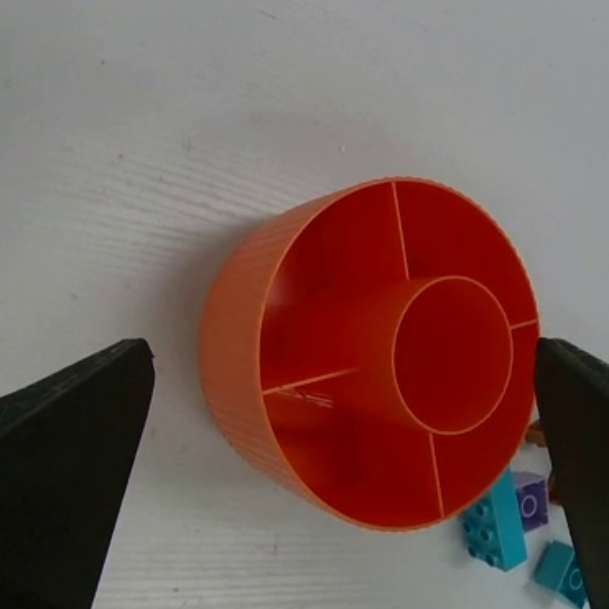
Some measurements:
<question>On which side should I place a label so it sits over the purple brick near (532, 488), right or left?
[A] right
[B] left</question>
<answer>[A] right</answer>
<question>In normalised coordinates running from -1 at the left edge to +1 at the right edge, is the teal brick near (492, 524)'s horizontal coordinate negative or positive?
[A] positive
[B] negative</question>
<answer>[A] positive</answer>
